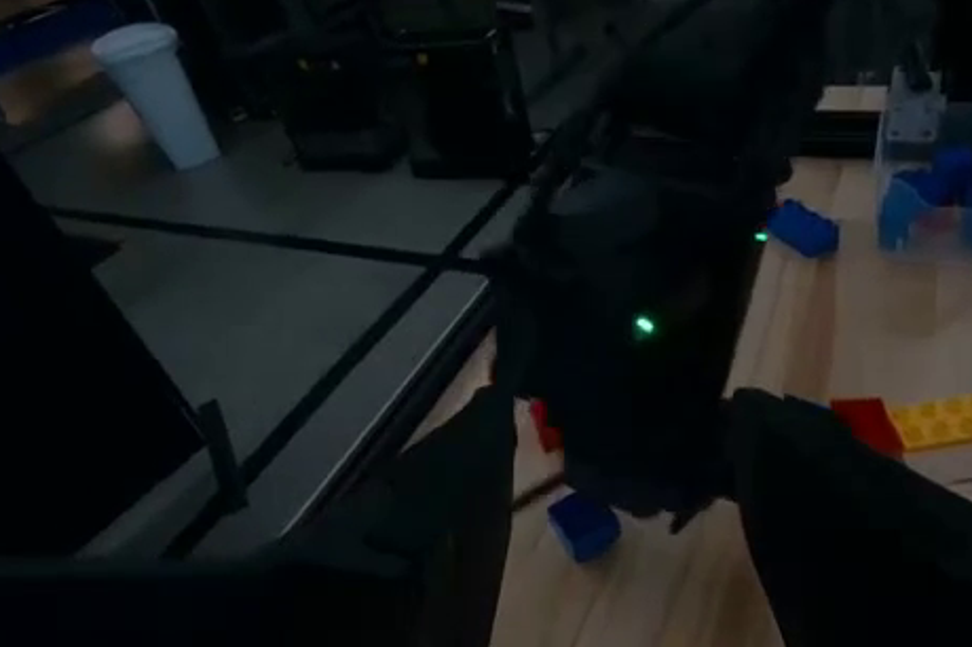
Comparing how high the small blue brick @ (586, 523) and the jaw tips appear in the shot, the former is lower.
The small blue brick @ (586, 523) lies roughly 31 cm from the fingertips.
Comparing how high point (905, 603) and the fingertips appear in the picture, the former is lower.
